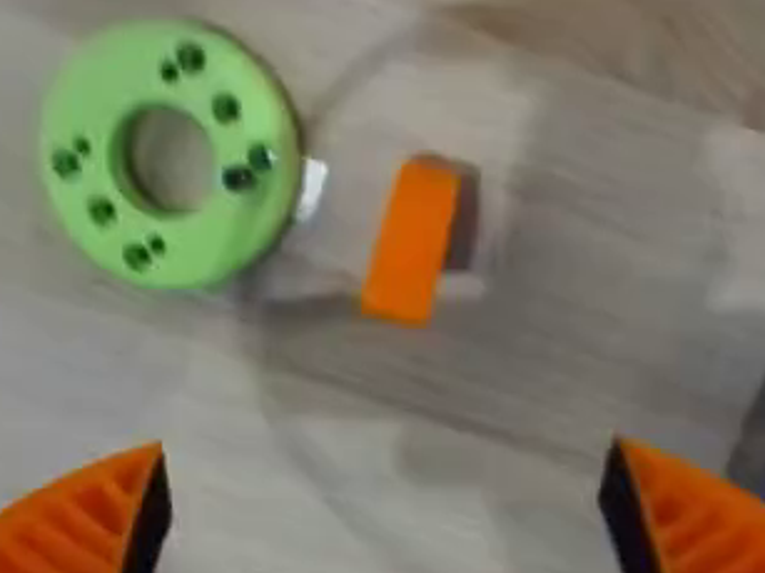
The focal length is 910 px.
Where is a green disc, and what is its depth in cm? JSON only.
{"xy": [158, 63], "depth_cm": 29.9}
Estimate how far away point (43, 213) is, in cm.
33.9
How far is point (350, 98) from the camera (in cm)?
31.7
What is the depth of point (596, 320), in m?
0.337
